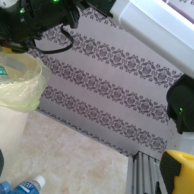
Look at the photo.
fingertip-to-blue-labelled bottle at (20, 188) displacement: Left 133 mm, then down 257 mm, then forward 154 mm
